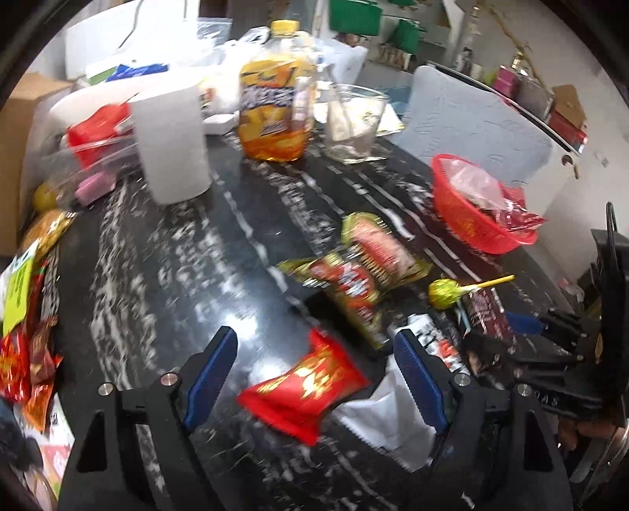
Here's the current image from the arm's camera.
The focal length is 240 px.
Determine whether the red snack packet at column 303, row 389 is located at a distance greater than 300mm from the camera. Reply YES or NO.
NO
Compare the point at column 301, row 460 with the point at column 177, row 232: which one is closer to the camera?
the point at column 301, row 460
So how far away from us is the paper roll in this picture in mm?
179mm
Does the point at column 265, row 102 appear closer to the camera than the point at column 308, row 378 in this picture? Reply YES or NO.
NO
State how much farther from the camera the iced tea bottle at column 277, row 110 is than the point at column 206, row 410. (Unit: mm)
169mm
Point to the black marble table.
column 177, row 275
